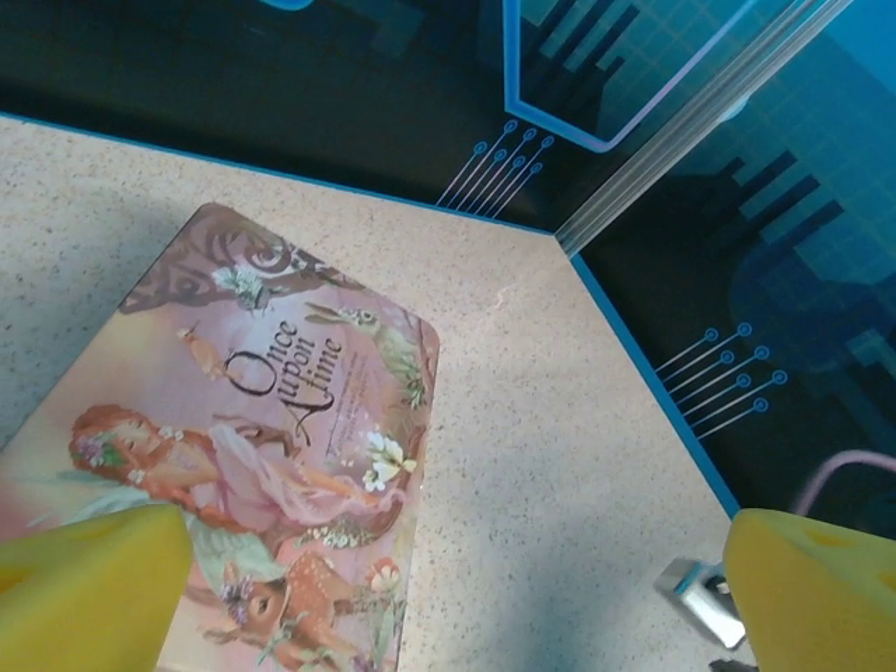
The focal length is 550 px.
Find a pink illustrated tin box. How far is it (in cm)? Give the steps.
Pixel: (266, 448)
Opposite edges: (95, 337), (406, 584)
Span in the image = √((406 − 95)² + (584 − 337)²) = 397 px
Actual span ≈ 18.5 cm
Depth = focal length × actual span ÷ span in the image = 550 × 18.5 ÷ 397 = 25.6 cm
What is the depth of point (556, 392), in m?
0.602
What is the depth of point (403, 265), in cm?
57.1
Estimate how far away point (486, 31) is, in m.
0.524
